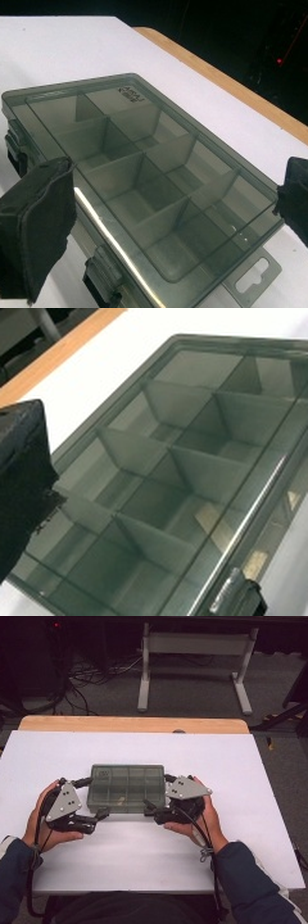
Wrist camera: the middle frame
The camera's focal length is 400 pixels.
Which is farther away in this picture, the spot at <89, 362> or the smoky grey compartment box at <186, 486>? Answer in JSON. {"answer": "spot at <89, 362>"}
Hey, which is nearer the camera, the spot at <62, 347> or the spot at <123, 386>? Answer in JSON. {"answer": "spot at <123, 386>"}
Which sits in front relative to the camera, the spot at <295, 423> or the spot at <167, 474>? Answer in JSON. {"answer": "spot at <295, 423>"}
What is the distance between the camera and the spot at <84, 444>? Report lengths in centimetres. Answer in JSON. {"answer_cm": 25.5}
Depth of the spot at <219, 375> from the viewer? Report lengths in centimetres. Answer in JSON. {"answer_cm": 25.9}
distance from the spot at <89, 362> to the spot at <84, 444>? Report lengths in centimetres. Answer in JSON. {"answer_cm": 19.3}
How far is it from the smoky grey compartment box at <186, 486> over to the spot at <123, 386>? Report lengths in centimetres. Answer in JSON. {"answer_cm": 8.6}
